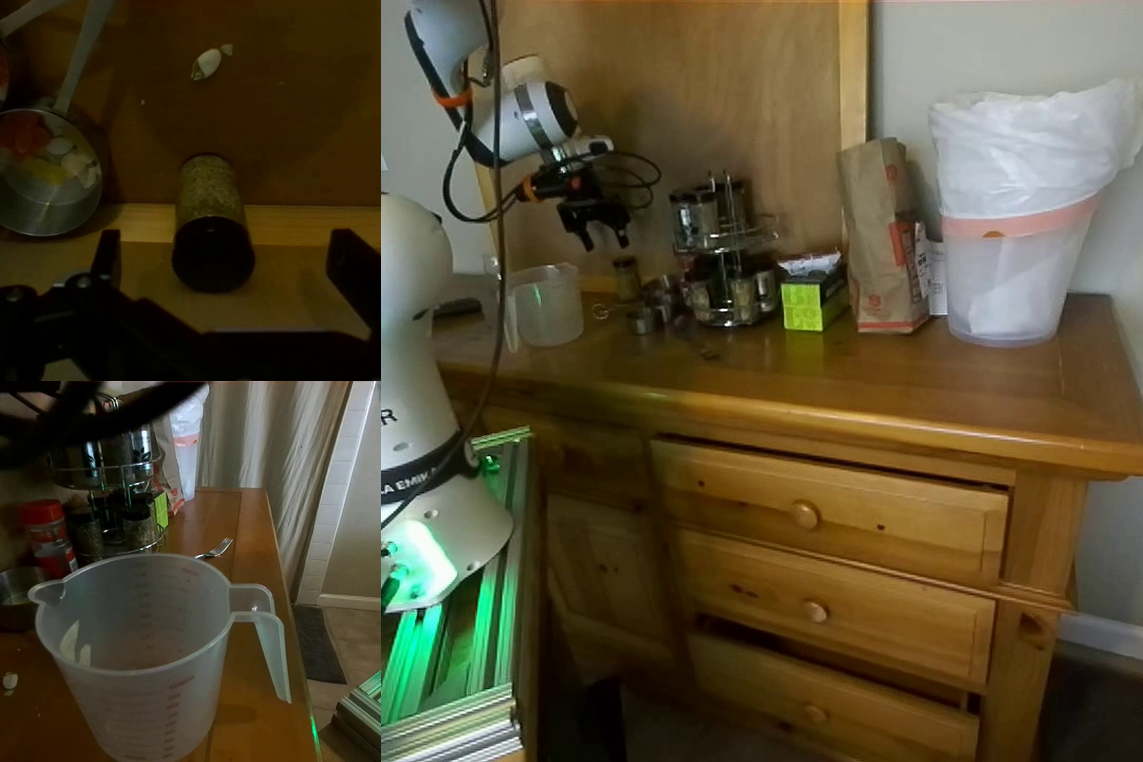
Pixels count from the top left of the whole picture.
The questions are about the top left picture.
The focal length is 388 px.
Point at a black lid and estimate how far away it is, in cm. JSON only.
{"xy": [213, 256], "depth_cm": 22.3}
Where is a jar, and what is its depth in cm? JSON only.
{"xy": [211, 218], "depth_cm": 22.3}
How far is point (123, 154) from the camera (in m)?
0.287
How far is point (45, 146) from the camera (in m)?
0.276
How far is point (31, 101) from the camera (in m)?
0.244
